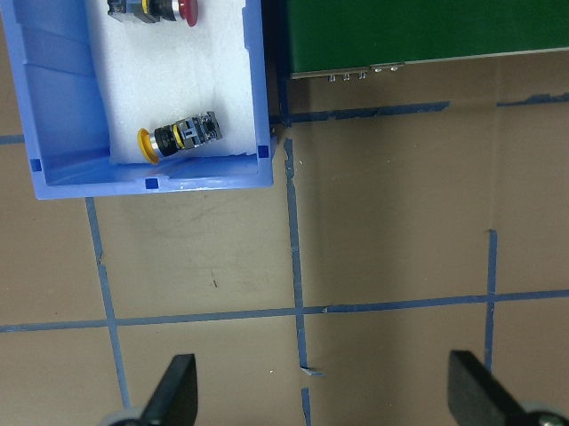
In the picture from the camera on the wrist, what's the up/down difference between the red cap at (188, 15) and the gripper's direction line?
up 22.4 centimeters

Looking down from my wrist, is the red cap at (188, 15) off to my left? (Y/N)
Y

Along the gripper's pointing direction, how far is the fingertip plane from the red cap at (188, 15)?
26.0 centimeters

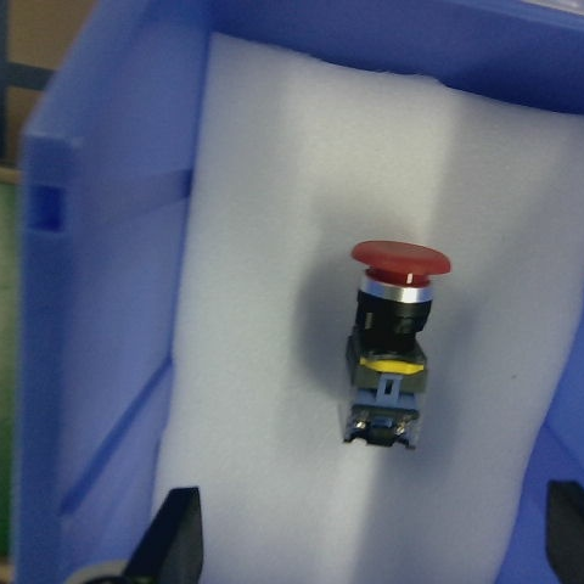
In the picture from the camera on the wrist, what's the up/down difference between the red cap at (403, 264) and the gripper's direction line?
up 6.4 centimeters

Looking down from my wrist, is the red cap at (403, 264) off to my left? (Y/N)
N

Along the gripper's pointing direction, how far is the fingertip plane from the red cap at (403, 264)?
6.1 centimeters

